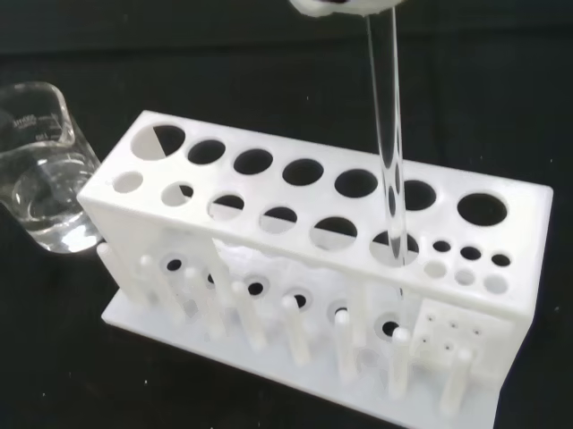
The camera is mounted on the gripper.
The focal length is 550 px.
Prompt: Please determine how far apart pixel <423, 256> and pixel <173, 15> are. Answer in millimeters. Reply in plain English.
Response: About 421 mm, straight-line.

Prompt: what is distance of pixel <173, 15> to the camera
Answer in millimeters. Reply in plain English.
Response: Estimated at 556 mm.

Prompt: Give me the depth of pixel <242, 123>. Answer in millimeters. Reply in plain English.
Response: About 445 mm.

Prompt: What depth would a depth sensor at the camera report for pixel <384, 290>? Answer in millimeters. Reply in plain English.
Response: About 330 mm from the camera.

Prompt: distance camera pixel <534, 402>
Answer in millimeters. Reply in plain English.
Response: It's roughly 286 mm from the lens.

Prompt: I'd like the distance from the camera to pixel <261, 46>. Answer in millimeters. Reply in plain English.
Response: Approximately 506 mm.

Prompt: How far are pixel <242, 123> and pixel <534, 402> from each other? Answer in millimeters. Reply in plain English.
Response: approx 287 mm

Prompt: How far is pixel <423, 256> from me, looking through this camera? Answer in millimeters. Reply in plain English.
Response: I'd say 243 mm.

